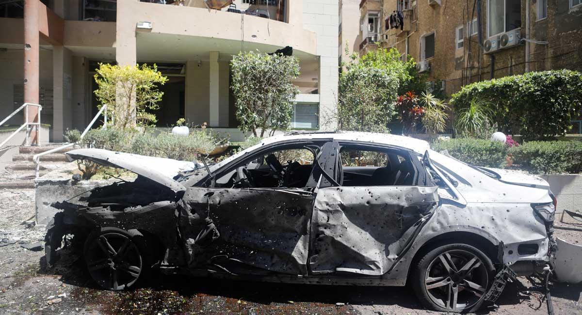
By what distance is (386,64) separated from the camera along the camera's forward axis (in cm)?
2131

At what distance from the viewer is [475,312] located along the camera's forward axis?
3916 millimetres

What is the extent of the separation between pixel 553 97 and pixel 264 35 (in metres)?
8.29

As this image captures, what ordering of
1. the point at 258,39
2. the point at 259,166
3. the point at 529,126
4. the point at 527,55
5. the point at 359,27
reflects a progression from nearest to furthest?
the point at 259,166 < the point at 529,126 < the point at 258,39 < the point at 527,55 < the point at 359,27

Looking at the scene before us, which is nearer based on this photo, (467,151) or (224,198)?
(224,198)

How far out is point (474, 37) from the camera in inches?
721

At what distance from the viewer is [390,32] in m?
28.2

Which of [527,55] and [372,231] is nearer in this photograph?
[372,231]

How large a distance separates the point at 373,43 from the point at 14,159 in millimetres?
23907

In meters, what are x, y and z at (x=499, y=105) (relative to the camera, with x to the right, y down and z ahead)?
(6.24, -1.54, 12.10)

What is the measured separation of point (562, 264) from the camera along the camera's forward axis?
14.2ft

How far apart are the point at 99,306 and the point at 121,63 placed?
914cm

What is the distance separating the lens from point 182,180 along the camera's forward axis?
4340mm

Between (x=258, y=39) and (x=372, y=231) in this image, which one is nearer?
(x=372, y=231)

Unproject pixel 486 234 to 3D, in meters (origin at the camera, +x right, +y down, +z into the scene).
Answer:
(1.82, 0.72, 3.77)

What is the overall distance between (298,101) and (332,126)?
1.56 metres

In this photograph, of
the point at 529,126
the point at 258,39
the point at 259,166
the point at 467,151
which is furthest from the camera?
the point at 258,39

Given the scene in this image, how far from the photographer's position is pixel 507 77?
1204 centimetres

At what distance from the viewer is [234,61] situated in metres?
11.2

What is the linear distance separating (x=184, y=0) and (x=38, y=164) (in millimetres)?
8843

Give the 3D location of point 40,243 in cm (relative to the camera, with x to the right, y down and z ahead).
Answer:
(-365, 126, 590)

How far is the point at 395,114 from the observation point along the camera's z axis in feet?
43.7

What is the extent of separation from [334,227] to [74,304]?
8.92 feet
